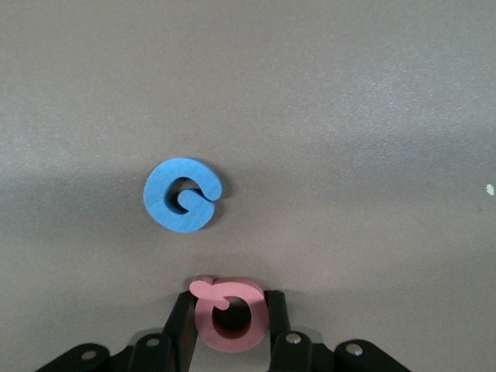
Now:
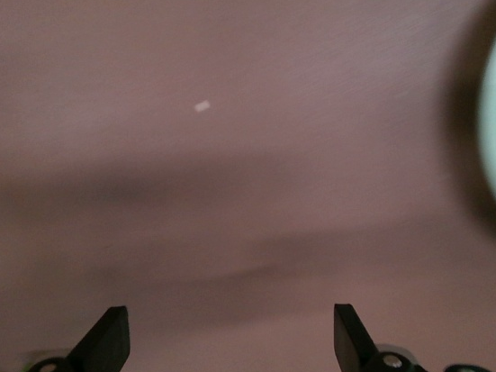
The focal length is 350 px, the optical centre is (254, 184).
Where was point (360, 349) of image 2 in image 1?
on the gripper
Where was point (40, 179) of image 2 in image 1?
[237, 268]
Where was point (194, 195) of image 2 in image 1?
[452, 310]
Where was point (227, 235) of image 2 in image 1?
[486, 369]
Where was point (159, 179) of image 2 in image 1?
[408, 284]
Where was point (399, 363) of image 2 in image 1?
on the gripper
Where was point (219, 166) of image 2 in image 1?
[492, 274]
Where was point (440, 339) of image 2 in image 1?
out of view
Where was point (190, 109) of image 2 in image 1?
[467, 194]
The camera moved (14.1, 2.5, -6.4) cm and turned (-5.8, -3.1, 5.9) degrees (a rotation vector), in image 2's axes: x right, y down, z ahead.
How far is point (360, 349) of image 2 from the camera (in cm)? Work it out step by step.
Match in image 1: it moves with the camera, so can't triangulate
Depth ≈ 11.3 cm
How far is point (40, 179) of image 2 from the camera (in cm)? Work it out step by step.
Match in image 1: (237, 268)
Lens distortion: small
Without the rotation = (237, 268) rotated by (5.8, 3.1, -5.9) degrees = (263, 232)
Parallax in x = 263 − 40 = 223 px
Pixels from centre = 263 − 254 = 9 px
Depth = (focal length × move right − pixels from centre × move ahead) ÷ parallax = (350 × 14.1 − 9 × (-6.4)) ÷ 223 = (4935 − (-57.6)) ÷ 223 = 4992.6 ÷ 223 = 22.4 cm
